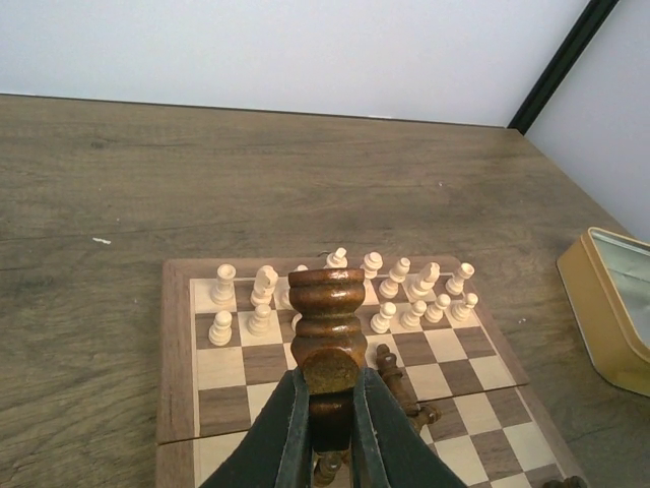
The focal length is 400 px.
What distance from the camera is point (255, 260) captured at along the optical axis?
1.130 ft

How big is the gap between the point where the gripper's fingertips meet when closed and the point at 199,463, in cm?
17.6

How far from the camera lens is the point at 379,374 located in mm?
294

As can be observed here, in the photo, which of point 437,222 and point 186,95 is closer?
point 437,222

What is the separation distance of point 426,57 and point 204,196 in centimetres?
44.7

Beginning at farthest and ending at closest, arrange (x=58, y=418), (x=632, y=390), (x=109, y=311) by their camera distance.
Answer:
1. (x=632, y=390)
2. (x=109, y=311)
3. (x=58, y=418)

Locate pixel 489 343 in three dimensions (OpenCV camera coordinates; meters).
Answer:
(0.141, 0.084, 0.350)

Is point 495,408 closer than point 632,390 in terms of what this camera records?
Yes

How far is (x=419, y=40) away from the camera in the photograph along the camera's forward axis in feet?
2.023

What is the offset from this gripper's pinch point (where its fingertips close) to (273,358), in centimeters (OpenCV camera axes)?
(-4.0, 4.5, 19.0)

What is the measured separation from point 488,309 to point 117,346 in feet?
1.048

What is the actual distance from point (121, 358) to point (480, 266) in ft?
1.231

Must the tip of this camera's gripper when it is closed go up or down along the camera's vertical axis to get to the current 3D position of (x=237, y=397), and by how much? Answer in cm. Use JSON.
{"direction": "down", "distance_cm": 6.3}

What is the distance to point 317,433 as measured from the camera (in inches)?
3.30

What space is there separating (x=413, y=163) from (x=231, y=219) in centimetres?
30.3

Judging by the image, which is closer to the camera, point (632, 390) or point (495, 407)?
point (495, 407)

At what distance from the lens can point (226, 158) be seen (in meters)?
0.475

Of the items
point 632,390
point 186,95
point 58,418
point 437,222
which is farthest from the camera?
point 186,95

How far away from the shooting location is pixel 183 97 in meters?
0.550

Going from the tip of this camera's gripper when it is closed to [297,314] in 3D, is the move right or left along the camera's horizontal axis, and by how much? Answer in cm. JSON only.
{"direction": "left", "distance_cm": 2.6}

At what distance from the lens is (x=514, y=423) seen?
30.0cm

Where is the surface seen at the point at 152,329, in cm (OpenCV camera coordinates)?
(-13.4, 6.3, 30.2)

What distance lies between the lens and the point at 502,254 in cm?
48.8

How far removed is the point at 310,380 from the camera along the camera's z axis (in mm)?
82

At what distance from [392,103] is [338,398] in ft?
2.212

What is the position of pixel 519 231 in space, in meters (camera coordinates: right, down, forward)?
(0.258, -0.022, 0.536)

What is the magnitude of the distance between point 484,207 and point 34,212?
52.1 cm
